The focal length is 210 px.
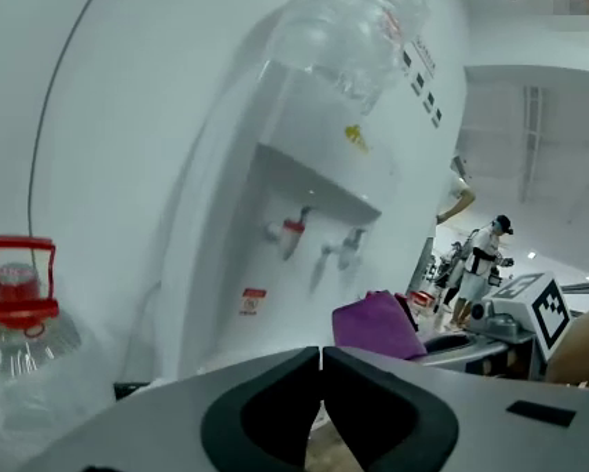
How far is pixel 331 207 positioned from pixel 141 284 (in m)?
0.434

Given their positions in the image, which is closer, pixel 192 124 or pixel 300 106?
pixel 300 106

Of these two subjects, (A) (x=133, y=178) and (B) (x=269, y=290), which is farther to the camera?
(A) (x=133, y=178)

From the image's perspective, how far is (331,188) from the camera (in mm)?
266

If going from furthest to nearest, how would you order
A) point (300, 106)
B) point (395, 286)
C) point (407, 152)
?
point (395, 286) > point (407, 152) > point (300, 106)

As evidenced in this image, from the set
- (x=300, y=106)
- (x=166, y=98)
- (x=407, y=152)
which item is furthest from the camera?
(x=407, y=152)

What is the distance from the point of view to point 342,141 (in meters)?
0.245

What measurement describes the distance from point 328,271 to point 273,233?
13.3cm

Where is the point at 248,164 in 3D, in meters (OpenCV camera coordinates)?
(-0.045, -0.070, 0.200)

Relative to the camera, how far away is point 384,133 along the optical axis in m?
0.675

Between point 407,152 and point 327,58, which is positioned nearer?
point 327,58

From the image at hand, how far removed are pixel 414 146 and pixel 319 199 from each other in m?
0.810

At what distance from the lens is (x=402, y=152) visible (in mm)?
765

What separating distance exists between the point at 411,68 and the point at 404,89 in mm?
127

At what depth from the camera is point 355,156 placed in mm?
262

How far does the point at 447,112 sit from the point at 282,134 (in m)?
1.307

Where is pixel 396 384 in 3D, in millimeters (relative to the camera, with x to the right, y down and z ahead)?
(37, 55, 61)

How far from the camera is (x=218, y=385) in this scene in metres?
0.068

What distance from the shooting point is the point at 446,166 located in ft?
3.461

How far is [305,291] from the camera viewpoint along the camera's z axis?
12.98 inches

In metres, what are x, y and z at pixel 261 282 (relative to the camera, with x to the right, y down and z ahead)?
(-0.046, 0.063, 0.280)

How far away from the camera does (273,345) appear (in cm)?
32.1

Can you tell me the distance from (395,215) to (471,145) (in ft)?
12.802
